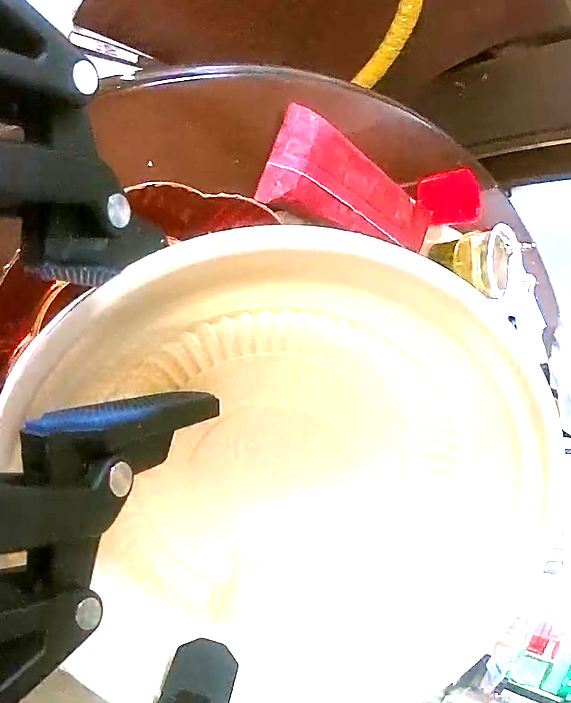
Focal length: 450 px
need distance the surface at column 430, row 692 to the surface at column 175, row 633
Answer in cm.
9
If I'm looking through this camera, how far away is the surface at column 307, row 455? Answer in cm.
14
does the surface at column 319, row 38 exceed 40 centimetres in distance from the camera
Yes
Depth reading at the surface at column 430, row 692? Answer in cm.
11
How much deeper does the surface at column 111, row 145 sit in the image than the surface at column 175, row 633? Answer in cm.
10
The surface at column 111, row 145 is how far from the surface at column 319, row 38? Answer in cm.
90
